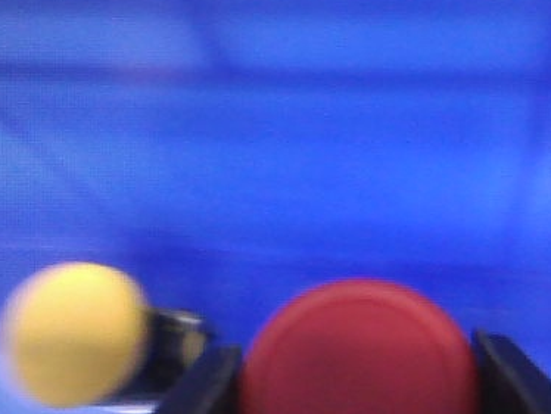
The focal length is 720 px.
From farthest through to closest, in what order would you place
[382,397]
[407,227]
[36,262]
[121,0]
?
[36,262] > [407,227] > [121,0] > [382,397]

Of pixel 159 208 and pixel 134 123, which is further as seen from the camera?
pixel 159 208

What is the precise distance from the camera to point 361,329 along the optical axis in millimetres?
104

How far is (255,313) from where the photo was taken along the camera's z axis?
0.886 ft

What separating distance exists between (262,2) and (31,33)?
5.4 centimetres

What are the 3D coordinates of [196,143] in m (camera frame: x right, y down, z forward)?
(-0.021, -0.017, 0.197)

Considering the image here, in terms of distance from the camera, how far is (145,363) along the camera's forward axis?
21.6cm

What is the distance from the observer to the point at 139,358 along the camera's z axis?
0.21m

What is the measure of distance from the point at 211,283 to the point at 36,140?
9.2cm

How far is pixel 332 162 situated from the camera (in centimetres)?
19.6

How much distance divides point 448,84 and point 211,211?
0.348 ft

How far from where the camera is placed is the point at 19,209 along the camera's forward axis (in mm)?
263

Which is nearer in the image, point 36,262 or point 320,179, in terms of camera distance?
point 320,179

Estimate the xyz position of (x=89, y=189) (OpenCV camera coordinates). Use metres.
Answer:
(-0.059, -0.006, 0.237)

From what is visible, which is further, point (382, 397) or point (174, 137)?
point (174, 137)

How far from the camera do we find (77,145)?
209mm

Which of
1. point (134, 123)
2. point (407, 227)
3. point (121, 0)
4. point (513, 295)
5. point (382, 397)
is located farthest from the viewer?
point (513, 295)

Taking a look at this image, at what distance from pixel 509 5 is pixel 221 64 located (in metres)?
0.06

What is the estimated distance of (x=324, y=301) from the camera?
10.7cm

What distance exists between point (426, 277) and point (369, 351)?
16.3 cm

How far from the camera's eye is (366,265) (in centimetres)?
26.4

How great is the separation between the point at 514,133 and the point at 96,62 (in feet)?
0.32

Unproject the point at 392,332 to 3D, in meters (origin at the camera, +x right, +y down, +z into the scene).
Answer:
(0.017, 0.018, 0.104)
